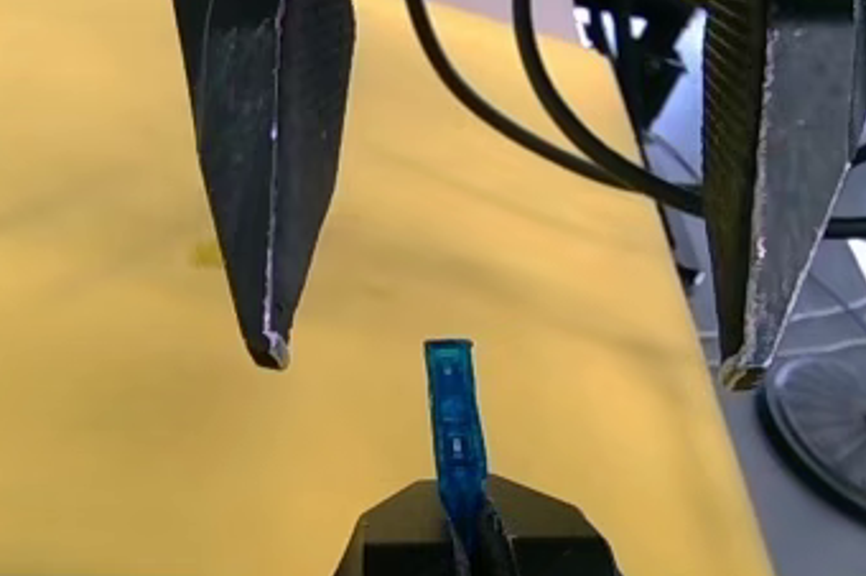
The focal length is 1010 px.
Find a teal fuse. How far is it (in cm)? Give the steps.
Pixel: (449, 429)
Edge pixels: (446, 341), (472, 551)
Apparent size = √((472 - 446)² + (551 - 341)²) = 212 px
Actual size ≈ 2.0 cm
Distance = focal length · actual size / apparent size = 1010 · 2.0 / 212 = 9.5 cm
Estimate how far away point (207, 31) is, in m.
0.102
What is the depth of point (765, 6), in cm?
9.2
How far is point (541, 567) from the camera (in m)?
0.074
